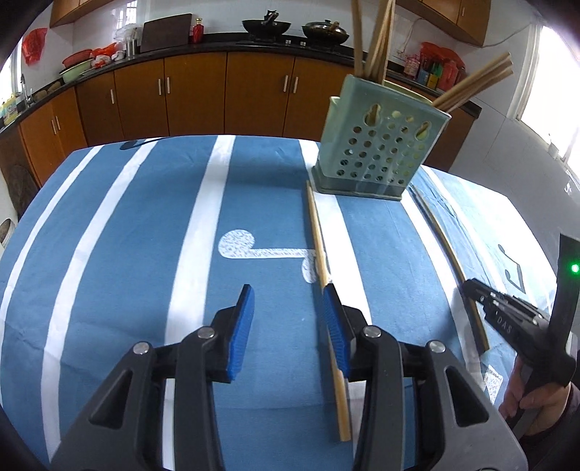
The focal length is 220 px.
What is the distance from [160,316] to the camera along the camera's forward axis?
0.141 meters

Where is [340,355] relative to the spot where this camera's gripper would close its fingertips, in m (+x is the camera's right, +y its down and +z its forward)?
(0.020, 0.011, -0.056)

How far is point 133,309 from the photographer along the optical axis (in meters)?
0.138

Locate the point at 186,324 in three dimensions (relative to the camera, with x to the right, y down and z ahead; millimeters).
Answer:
(-75, 65, 142)

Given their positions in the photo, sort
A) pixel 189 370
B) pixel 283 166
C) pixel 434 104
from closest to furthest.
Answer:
pixel 189 370 → pixel 434 104 → pixel 283 166

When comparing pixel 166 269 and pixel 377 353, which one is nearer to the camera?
pixel 377 353

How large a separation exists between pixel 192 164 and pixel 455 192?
1.576 ft

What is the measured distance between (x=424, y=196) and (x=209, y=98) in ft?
4.239

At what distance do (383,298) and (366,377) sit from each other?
132mm

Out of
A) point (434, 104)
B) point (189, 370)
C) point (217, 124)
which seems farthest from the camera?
point (217, 124)

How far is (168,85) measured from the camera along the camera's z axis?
95.7cm

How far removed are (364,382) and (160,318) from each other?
0.161 meters

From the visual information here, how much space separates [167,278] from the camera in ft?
0.534

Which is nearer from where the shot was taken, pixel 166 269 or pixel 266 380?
pixel 266 380

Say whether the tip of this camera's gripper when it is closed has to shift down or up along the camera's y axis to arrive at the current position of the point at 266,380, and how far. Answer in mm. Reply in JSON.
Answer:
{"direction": "down", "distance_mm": 63}

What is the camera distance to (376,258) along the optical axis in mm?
212

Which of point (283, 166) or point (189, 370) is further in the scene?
point (283, 166)

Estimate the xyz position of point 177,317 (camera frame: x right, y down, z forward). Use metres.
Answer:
(-0.084, 0.061, 0.144)

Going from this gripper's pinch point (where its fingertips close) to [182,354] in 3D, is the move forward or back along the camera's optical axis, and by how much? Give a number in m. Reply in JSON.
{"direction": "back", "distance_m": 0.068}

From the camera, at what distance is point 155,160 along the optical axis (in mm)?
265

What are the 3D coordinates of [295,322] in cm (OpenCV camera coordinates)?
(0.5, 6.5, 15.9)

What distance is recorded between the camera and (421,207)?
29.0cm

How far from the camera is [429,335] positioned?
0.161m

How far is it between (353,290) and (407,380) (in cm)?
9.4

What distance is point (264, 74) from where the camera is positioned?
1.024 meters

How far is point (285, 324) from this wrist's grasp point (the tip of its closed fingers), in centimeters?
4.1

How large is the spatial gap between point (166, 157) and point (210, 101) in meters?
1.133
